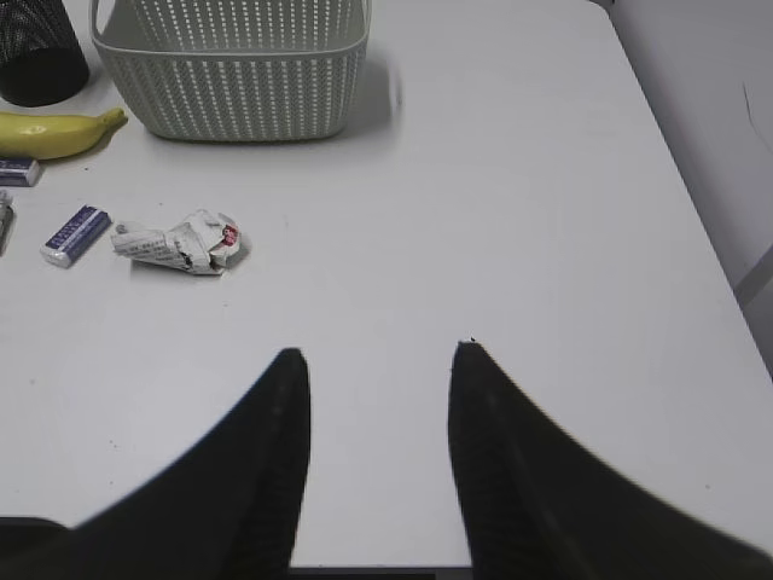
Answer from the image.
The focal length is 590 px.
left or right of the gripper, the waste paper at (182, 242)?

left

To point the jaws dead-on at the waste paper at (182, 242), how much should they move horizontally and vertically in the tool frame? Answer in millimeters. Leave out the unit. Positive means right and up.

-131, -79

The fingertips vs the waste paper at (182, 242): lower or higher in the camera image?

lower

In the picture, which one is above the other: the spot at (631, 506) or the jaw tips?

the jaw tips

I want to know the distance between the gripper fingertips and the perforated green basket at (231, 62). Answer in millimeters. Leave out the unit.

366

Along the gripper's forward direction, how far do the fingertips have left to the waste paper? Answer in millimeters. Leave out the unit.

279

